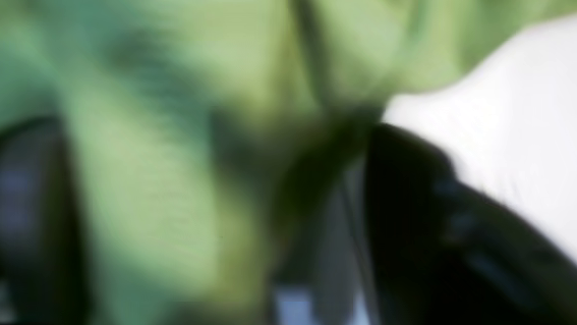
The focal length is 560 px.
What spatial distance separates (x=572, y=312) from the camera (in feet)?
0.219

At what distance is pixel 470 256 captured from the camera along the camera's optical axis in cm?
8.0

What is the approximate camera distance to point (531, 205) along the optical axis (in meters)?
0.135

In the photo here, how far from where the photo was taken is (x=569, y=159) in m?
0.133

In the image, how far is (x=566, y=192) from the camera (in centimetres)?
13.5

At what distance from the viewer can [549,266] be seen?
75 mm

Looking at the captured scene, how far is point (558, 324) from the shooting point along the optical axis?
66mm

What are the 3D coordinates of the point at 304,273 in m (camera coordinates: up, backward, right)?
(-0.027, -0.136, 0.004)

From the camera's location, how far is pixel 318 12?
0.356 ft

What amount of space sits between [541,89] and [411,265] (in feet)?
0.198

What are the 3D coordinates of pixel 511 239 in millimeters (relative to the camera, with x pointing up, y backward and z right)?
(-11, -79, 30)

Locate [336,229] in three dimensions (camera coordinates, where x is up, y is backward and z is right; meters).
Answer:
(-0.016, -0.131, 0.011)

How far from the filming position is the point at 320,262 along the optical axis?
0.135 metres
